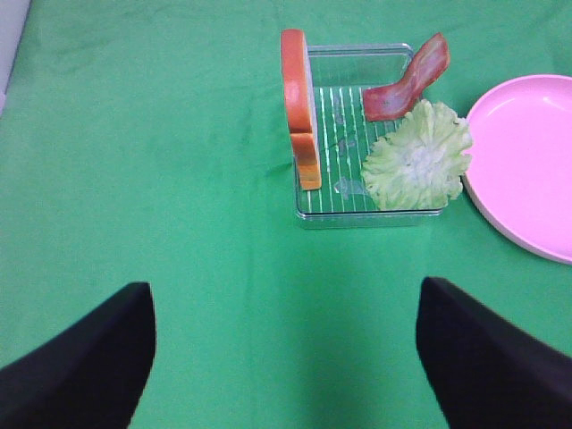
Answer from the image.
Prompt: Does the left half of the photo contain more or less of the lettuce leaf than the right half?
Response: less

Prompt: Which direction, right or left, in the camera's frame, would you tell someone to slide the lettuce leaf so it sits level with the gripper side to side?
Response: left

